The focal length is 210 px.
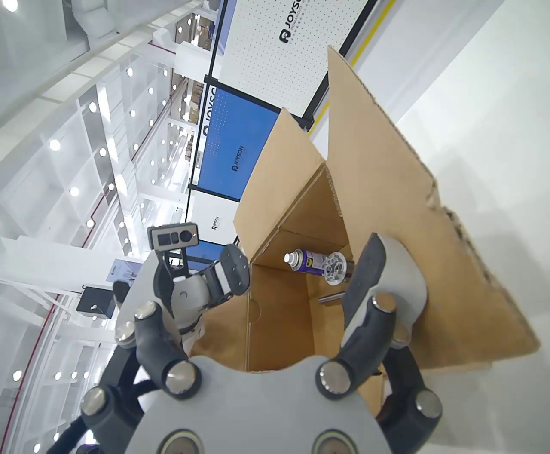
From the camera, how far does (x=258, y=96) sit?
1.79 metres

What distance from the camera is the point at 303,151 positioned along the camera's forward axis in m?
0.29

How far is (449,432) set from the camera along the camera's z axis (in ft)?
0.67

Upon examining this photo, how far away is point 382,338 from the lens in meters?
0.07

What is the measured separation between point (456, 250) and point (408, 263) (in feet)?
0.05

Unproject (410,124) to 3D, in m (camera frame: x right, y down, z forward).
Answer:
(0.237, -0.174, 0.332)

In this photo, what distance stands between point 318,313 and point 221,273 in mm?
301

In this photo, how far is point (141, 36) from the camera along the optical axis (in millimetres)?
4106

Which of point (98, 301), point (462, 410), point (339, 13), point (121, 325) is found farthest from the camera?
point (98, 301)

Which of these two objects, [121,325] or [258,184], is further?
[258,184]

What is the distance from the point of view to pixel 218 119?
2015 millimetres

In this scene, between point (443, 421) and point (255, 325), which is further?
point (255, 325)

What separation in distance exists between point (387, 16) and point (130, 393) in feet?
7.73

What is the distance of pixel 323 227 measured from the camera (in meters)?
0.38

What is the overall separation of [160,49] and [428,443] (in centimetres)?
651.1

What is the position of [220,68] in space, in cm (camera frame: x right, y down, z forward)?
(-42.0, -134.3, 166.6)

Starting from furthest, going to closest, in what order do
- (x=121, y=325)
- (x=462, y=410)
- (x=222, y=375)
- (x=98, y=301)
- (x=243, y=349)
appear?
(x=98, y=301)
(x=243, y=349)
(x=462, y=410)
(x=121, y=325)
(x=222, y=375)

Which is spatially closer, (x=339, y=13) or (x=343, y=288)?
(x=343, y=288)

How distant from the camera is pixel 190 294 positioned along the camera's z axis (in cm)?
23.9

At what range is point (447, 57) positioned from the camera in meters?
0.92

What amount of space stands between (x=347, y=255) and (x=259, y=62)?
1850mm

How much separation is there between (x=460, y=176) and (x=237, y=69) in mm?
1928

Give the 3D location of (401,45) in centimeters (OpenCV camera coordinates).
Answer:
(86.6, -119.7, 123.3)
